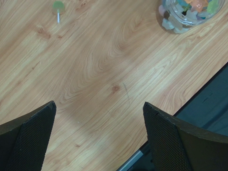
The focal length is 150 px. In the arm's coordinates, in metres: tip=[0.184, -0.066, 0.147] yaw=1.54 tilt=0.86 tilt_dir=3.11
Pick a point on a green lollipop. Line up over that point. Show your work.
Green lollipop: at (58, 7)
Going straight down, the gripper lands at: (99, 95)
Offset right in the picture ≈ -0.077 m
Offset up in the picture ≈ 0.163 m
Picture right, in the arm's axes = (cos(yaw), sin(yaw)) = (cos(1.54), sin(1.54)) = (0.031, 1.000)
Picture up, in the arm's axes = (-sin(yaw), cos(yaw)) = (-1.000, 0.031)
Move = offset right * picture right + offset up * picture up = -0.077 * (0.031, 1.000) + 0.163 * (-1.000, 0.031) = (-0.165, -0.072) m
New position = tip + move = (0.184, -0.066) + (-0.165, -0.072) = (0.019, -0.138) m
Length of the move = sqrt((-0.165)^2 + (-0.072)^2) = 0.180 m
Already lined up (within 0.02 m)? 0.180 >= 0.02, so no
